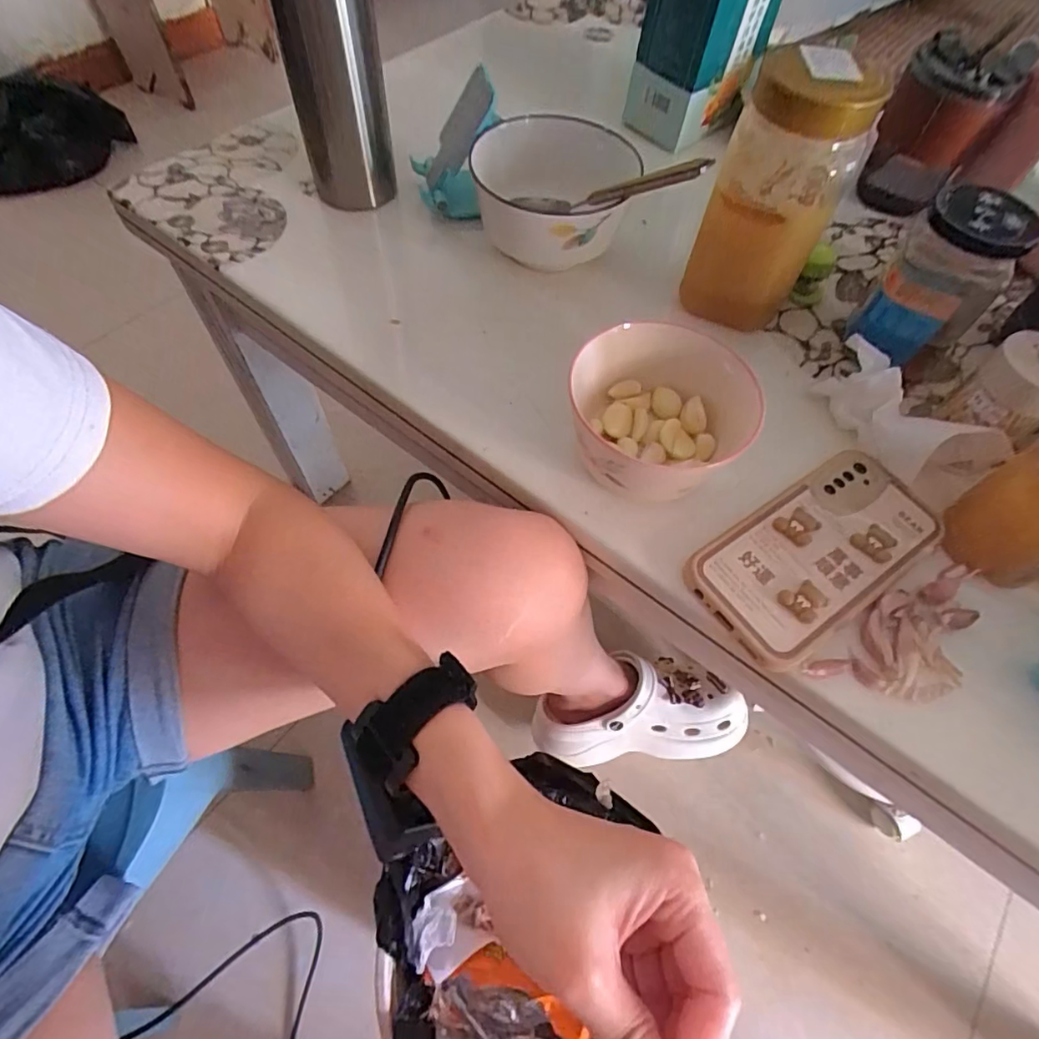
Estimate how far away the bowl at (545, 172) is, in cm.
44.8
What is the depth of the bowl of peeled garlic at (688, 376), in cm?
35.1
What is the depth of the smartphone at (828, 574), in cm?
33.8
